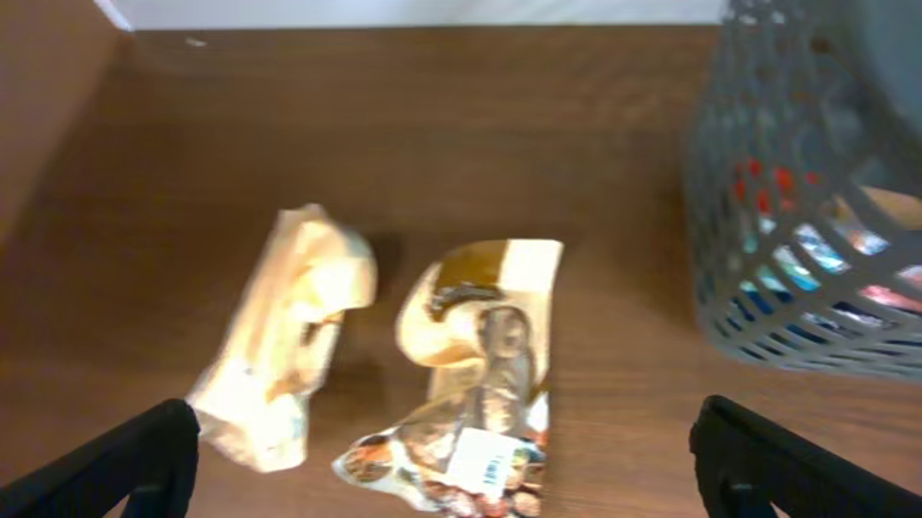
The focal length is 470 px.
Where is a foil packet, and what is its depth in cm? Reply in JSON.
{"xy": [314, 278], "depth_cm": 37.4}
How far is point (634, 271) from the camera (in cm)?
39.5
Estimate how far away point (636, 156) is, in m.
0.444
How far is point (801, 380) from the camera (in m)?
0.343
